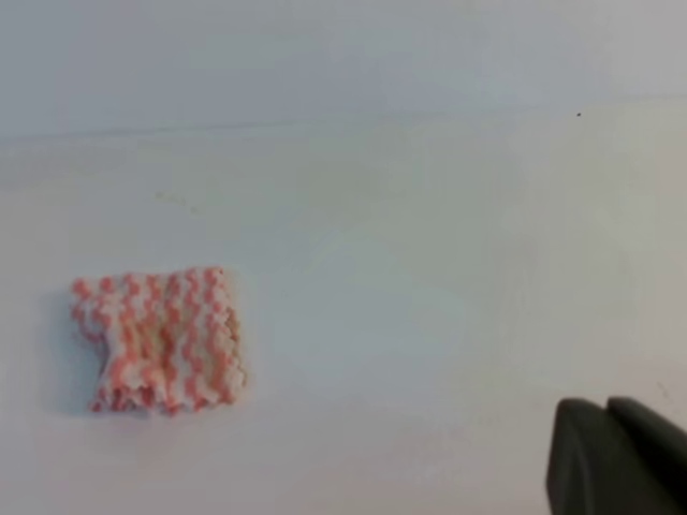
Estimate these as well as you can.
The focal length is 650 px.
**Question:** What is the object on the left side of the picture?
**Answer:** A crumpled, patterned cloth

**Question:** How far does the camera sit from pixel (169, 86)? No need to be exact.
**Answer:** 21 inches

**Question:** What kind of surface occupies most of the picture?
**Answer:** It is a smooth, plain, pale surface that appears to be a tabletop.

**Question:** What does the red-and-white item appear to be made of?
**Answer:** Soft fabric

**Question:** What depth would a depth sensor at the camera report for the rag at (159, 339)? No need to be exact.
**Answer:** 14 inches

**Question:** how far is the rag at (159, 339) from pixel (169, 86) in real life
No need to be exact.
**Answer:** 11 inches

